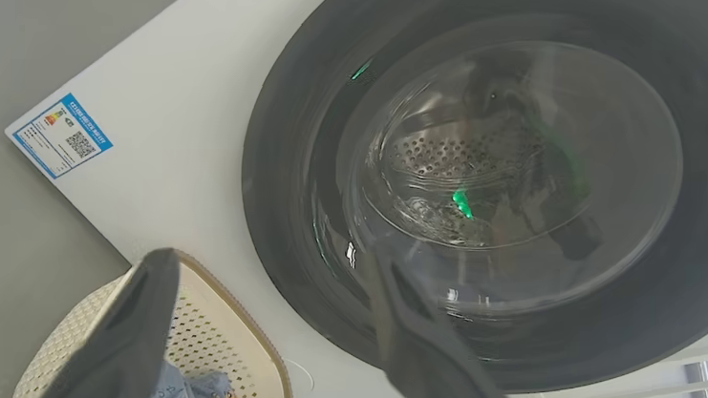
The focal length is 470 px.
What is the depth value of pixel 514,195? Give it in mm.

522 mm

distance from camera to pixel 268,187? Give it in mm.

451 mm

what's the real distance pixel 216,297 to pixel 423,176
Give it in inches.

11.1 in

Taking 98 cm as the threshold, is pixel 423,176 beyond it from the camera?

no

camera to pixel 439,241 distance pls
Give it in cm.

56.7 cm

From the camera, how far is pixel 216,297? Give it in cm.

55.4 cm

